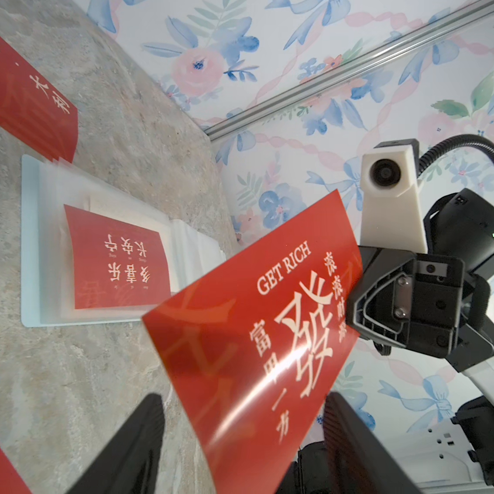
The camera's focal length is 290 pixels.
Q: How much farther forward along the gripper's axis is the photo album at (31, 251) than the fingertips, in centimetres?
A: 14.9
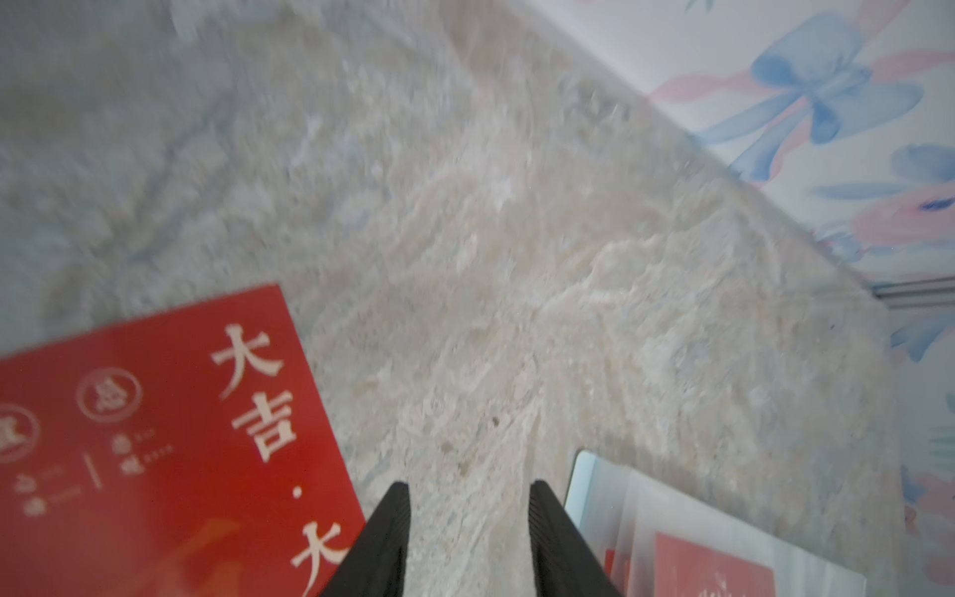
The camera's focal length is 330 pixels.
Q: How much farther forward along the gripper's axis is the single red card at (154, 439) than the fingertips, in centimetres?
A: 1.6
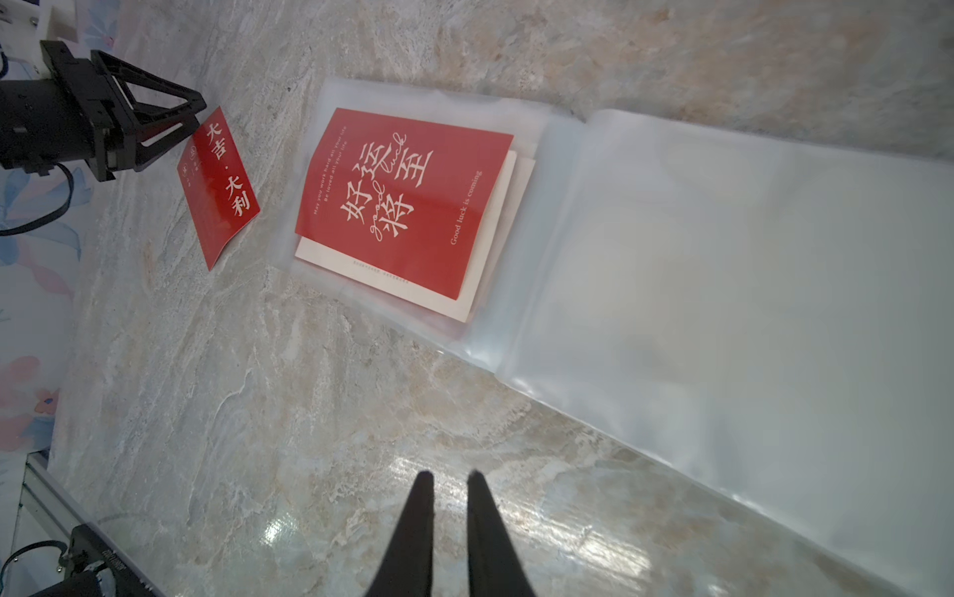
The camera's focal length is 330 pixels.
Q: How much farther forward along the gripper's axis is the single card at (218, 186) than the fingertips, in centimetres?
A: 34.0
